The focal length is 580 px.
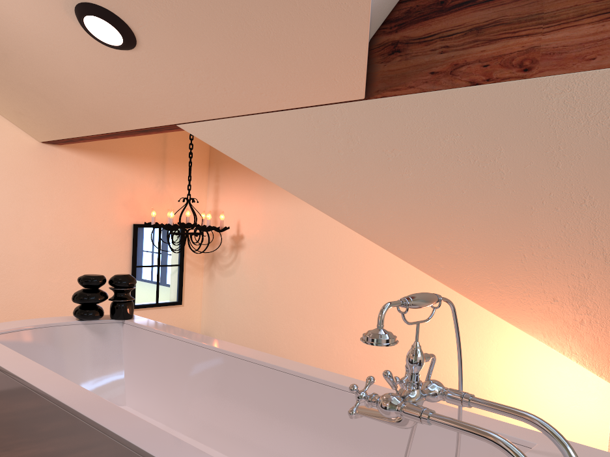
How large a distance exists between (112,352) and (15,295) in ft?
4.80

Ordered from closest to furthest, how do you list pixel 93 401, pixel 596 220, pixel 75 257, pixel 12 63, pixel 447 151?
1. pixel 93 401
2. pixel 596 220
3. pixel 447 151
4. pixel 12 63
5. pixel 75 257

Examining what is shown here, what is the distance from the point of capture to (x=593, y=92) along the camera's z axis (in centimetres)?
149

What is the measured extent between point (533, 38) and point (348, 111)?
64 centimetres

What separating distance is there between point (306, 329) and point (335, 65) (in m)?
2.40

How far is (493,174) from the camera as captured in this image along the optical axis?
181 cm

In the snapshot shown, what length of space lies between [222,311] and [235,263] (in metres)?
0.42

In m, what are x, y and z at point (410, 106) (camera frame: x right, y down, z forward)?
(0.33, -0.38, 1.84)

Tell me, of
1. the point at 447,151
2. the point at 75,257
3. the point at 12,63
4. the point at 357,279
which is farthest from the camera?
the point at 75,257

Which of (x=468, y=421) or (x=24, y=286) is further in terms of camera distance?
(x=24, y=286)

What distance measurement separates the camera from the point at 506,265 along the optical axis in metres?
2.01

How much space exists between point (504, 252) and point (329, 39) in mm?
919

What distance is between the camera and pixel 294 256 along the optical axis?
4.00 metres

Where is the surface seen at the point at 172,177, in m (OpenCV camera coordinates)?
(-1.02, -0.39, 4.43)

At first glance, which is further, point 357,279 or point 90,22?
point 357,279

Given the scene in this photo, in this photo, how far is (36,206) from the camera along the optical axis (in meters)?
3.70

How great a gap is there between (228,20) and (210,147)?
286 cm

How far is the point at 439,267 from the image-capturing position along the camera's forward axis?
222 cm

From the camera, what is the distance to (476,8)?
5.55ft

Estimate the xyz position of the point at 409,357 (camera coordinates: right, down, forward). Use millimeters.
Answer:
(213, 264, 1172)

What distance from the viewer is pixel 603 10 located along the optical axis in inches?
57.4

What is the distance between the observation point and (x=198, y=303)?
4685 millimetres
